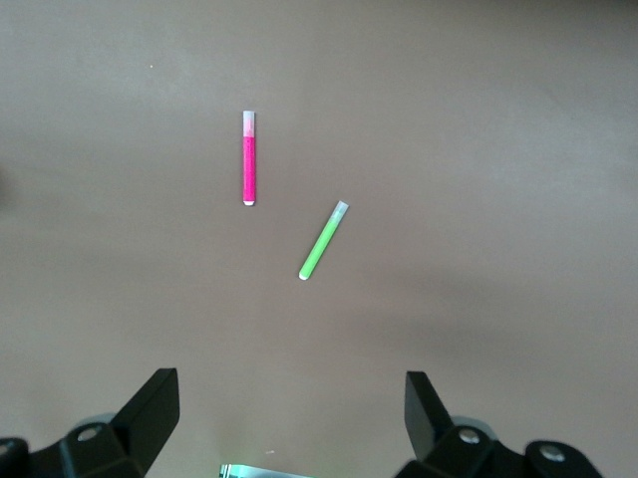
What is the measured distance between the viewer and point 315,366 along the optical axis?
63.1 centimetres

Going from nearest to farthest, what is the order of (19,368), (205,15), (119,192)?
1. (205,15)
2. (119,192)
3. (19,368)

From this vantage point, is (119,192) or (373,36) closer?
(373,36)

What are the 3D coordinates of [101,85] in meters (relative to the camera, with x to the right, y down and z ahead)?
(-0.311, -0.220, 0.540)

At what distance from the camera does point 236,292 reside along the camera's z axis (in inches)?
23.77

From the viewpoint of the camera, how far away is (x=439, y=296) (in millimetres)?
606

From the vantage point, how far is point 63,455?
0.100 meters

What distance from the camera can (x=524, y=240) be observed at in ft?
1.929

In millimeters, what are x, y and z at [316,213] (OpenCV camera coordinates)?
(-7, -40, 579)

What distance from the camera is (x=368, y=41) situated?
1.734 ft

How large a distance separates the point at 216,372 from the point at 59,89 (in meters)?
0.485

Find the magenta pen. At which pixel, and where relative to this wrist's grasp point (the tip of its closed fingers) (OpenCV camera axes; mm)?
[249, 159], offset (-93, -176, 393)

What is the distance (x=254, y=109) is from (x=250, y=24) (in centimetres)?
11.1

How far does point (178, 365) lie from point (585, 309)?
2.179 ft

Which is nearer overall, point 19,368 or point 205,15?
point 205,15

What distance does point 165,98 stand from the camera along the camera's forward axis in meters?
0.543

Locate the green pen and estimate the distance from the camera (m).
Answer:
(323, 241), 0.580 m

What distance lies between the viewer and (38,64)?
1.751 feet

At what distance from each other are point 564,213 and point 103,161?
27.29 inches
